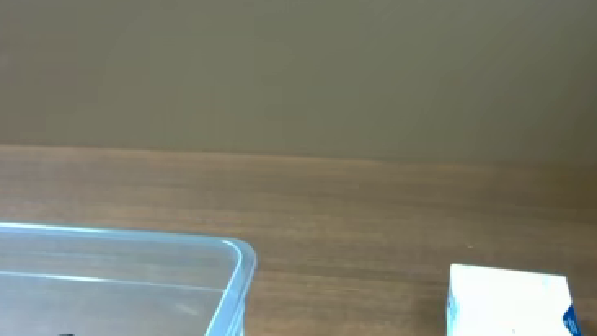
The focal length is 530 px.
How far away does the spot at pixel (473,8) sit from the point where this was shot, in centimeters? approx. 53.0 cm
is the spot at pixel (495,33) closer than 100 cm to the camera yes
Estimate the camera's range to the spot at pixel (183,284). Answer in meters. approx. 0.305 m
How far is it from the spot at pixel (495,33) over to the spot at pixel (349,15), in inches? approx. 6.1 in
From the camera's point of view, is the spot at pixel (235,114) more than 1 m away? no
